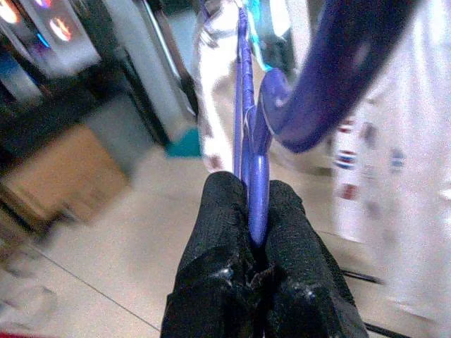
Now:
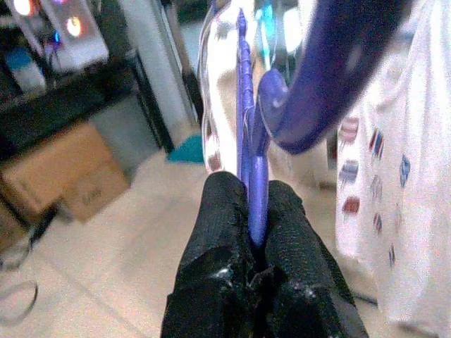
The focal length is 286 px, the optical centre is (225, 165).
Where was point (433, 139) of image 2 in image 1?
[421, 133]
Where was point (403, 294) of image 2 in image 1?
[401, 276]
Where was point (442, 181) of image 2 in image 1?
[432, 172]
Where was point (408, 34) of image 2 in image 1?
hidden
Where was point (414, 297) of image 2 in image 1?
[411, 278]
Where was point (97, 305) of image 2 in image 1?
[109, 304]
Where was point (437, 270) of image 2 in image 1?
[431, 253]
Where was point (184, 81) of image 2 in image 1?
[179, 85]
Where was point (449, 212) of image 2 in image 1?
[440, 200]
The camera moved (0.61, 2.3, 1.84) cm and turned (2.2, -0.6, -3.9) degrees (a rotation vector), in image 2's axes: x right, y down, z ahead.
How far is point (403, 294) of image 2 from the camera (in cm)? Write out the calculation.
In image 1: (401, 276)
Lens distortion: small
With the camera's turn undone = (401, 276) rotated by (-2.2, 0.6, 3.9) degrees = (400, 302)
Parallax in y = 302 - 294 = 8 px, too small to triangulate
Estimated depth ≈ 51.2 cm
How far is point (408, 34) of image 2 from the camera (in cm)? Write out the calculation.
In image 1: hidden, so can't triangulate
Estimated depth ≈ 33.7 cm
